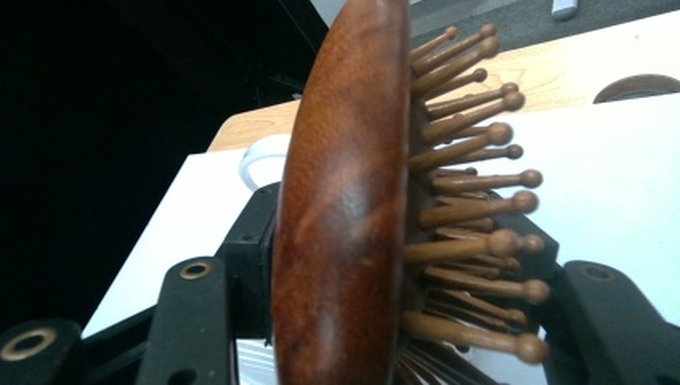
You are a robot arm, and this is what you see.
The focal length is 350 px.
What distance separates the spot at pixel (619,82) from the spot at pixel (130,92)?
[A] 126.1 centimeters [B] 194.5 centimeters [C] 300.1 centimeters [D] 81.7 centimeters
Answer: A
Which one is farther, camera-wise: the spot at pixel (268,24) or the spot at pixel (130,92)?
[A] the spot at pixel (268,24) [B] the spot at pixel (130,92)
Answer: A
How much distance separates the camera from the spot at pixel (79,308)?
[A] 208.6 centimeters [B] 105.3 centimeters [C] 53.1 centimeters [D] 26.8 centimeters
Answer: B
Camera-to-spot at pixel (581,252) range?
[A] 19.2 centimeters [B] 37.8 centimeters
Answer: A
